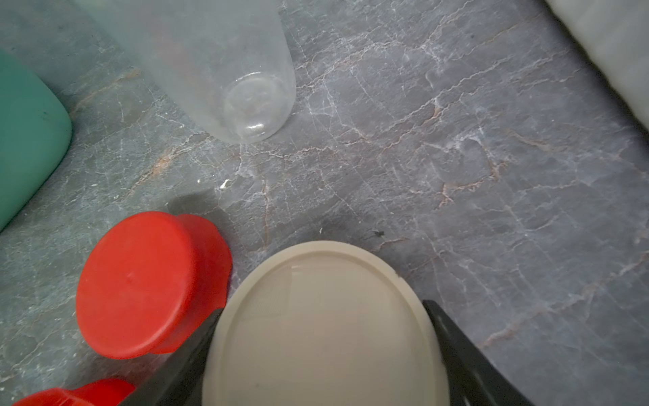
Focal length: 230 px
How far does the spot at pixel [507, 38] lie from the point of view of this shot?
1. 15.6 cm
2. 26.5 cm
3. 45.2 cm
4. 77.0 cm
1
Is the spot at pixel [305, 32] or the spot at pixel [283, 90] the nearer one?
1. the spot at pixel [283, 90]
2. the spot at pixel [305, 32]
1
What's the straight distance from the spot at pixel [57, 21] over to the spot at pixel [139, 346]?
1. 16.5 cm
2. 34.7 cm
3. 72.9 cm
2
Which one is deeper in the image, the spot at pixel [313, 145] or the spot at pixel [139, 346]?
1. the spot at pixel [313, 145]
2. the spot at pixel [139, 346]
1
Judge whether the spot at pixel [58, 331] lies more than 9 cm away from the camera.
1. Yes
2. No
1
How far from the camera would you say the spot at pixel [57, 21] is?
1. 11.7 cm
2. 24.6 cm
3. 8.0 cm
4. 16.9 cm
2
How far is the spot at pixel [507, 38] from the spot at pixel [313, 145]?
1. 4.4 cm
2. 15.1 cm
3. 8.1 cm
2
